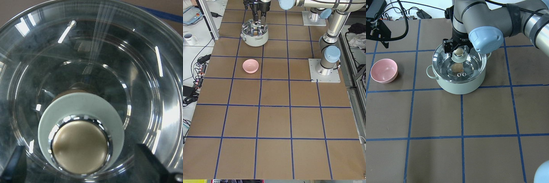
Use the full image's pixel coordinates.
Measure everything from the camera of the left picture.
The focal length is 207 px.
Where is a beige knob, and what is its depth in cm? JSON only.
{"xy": [80, 147], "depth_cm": 14.0}
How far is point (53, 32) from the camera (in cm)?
21.9
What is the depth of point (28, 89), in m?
0.249
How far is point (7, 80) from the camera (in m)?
0.230
